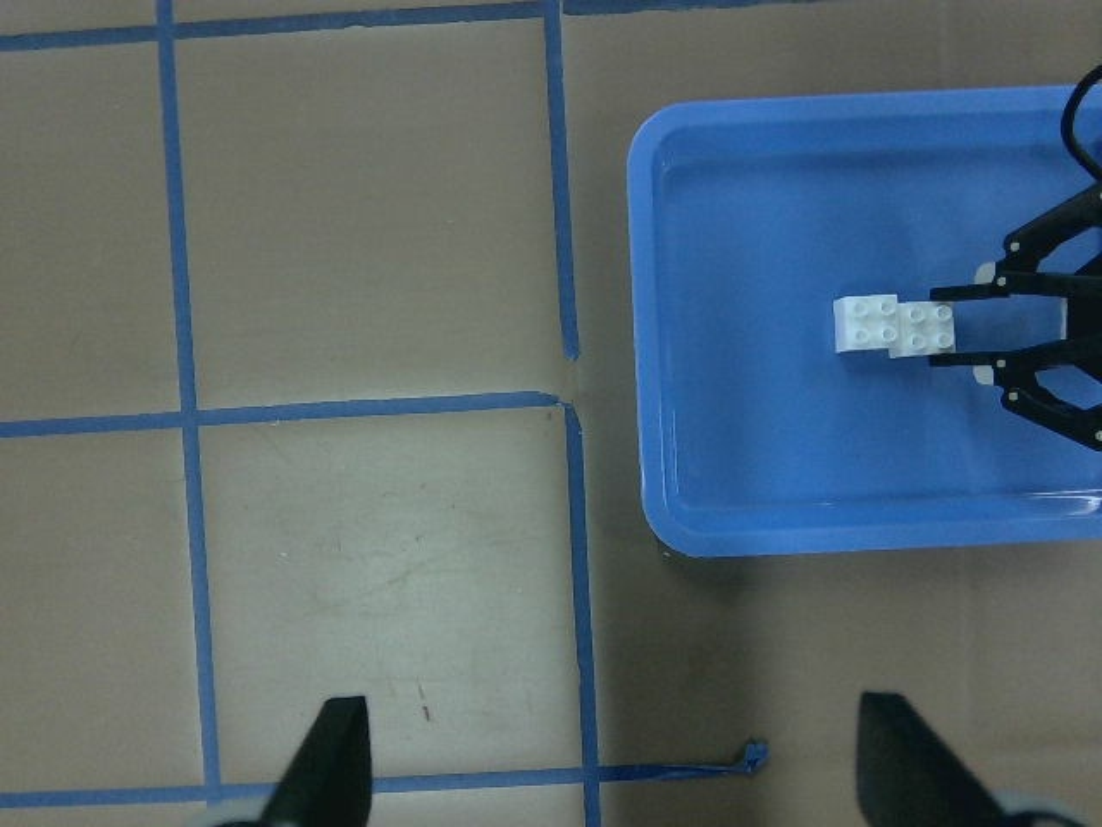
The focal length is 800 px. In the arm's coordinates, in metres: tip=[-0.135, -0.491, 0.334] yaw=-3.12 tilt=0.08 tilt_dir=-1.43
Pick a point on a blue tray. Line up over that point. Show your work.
Blue tray: at (786, 447)
Spot straight below the gripper: (581, 493)
Error right in the picture ≈ 0.128 m
Error up in the picture ≈ 0.028 m
Picture right, in the arm's axes = (cos(yaw), sin(yaw)) = (cos(-3.12), sin(-3.12)) = (-1.000, -0.022)
Picture up, in the arm's axes = (-sin(yaw), cos(yaw)) = (0.022, -1.000)
Move = error right * picture right + error up * picture up = 0.128 * (-1.000, -0.022) + 0.028 * (0.022, -1.000) = (-0.127, -0.031) m
Target = tip + move = (-0.135, -0.491) + (-0.127, -0.031) = (-0.262, -0.522) m
Length of the move = sqrt((-0.127)^2 + (-0.031)^2) = 0.131 m
Already lined up (within 0.02 m)? 0.131 >= 0.02, so no
